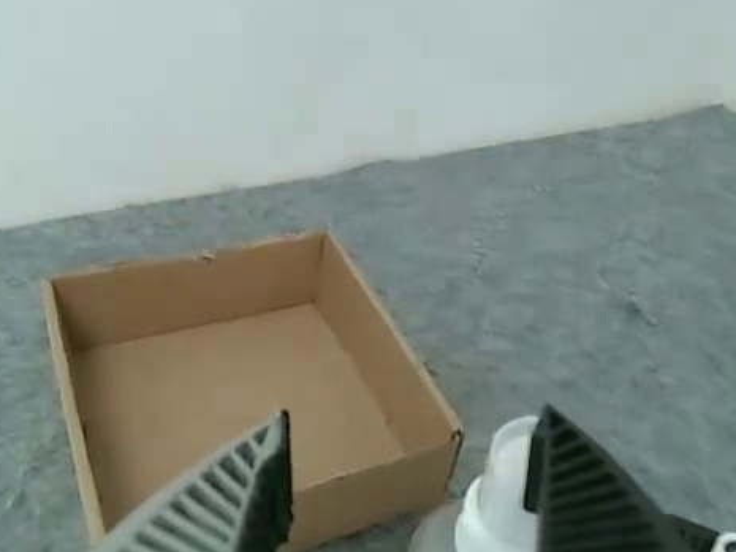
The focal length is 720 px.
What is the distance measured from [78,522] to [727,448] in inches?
14.73

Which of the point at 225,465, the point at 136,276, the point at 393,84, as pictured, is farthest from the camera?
the point at 393,84

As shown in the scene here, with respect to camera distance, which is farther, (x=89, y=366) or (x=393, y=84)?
(x=393, y=84)

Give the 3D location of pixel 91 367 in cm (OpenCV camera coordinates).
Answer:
(-16.7, 5.5, 42.9)

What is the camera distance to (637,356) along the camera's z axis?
483 millimetres

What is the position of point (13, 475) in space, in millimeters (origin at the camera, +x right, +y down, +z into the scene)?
(-186, 105, 372)

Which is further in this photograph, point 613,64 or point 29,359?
point 613,64

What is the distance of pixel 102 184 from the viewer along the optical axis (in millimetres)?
567

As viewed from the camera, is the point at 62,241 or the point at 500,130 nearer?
the point at 62,241

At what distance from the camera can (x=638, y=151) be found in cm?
65.9

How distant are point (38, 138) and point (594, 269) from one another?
42.0 centimetres

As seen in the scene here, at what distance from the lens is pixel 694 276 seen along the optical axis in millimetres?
549

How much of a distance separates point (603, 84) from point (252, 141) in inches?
13.85

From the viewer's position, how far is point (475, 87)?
2.140 feet

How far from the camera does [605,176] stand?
63.0cm

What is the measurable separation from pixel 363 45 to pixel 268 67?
0.077 metres

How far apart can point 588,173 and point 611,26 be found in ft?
0.469

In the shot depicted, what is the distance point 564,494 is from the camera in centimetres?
9.7

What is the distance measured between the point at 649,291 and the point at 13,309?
1.439 feet

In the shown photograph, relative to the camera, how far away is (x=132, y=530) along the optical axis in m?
0.092

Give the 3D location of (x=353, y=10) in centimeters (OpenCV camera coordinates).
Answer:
(-1.1, -19.9, 55.1)

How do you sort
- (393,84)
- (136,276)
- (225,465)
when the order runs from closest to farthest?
(225,465), (136,276), (393,84)

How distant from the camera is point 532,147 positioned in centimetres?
64.4
